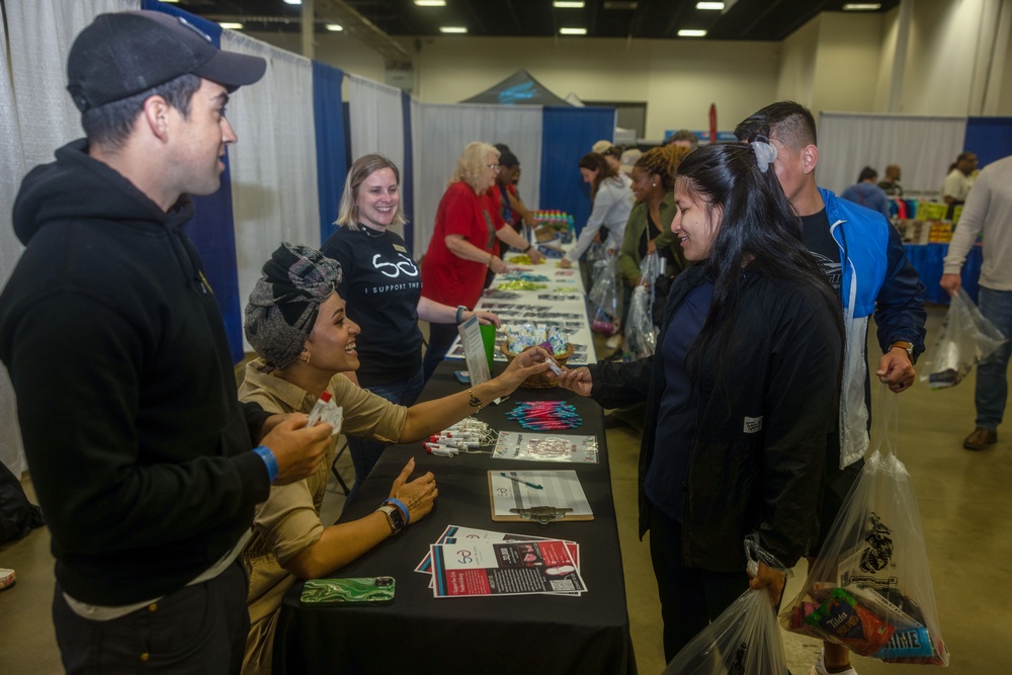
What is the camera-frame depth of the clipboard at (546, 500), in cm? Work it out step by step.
Edge pixels: (490, 499), (587, 498)
Real size across the line of sight ≈ 23.7 cm
Size in the image = √((587 − 490)² + (499 − 498)²) = 97 px
Focal length ≈ 680 px
Distance = focal length × real size ÷ size in the image = 680 × 23.7 ÷ 97 = 166.1 cm
